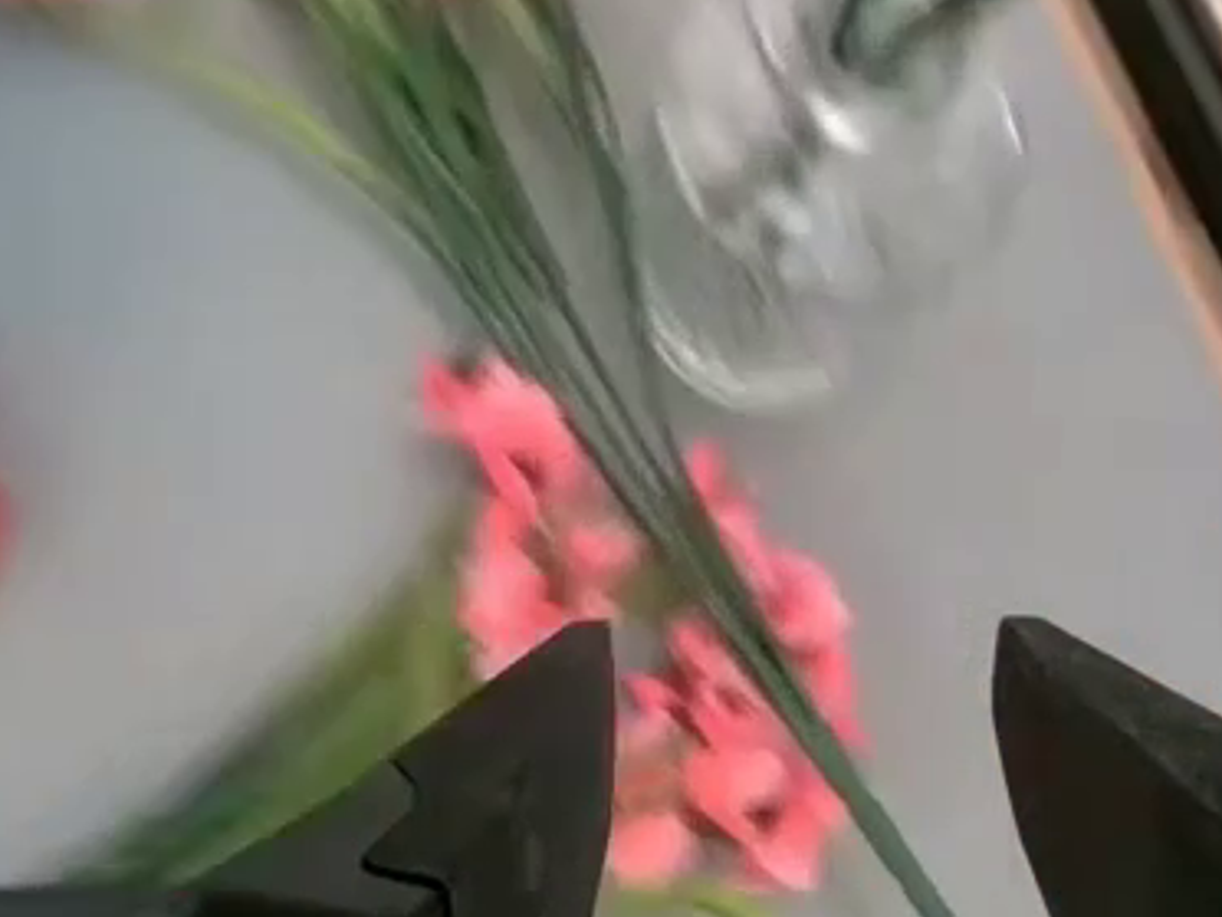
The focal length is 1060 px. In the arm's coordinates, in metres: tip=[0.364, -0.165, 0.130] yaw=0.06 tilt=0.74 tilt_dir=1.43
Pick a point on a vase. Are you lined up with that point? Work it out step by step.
Vase: at (829, 182)
Where the gripper would land if lowered vertically: (659, 779)
Offset right in the picture ≈ 0.020 m
Offset up in the picture ≈ 0.097 m
Picture right, in the arm's axes = (cos(yaw), sin(yaw)) = (cos(0.06), sin(0.06)) = (0.998, 0.060)
Picture up, in the arm's axes = (-sin(yaw), cos(yaw)) = (-0.060, 0.998)
Move = offset right * picture right + offset up * picture up = 0.020 * (0.998, 0.060) + 0.097 * (-0.060, 0.998) = (0.014, 0.098) m
New position = tip + move = (0.364, -0.165) + (0.014, 0.098) = (0.378, -0.067) m
Distance to move = sqrt(0.014^2 + 0.098^2) = 0.099 m
Lined up (within 0.02 m)? 0.099 >= 0.02, so no
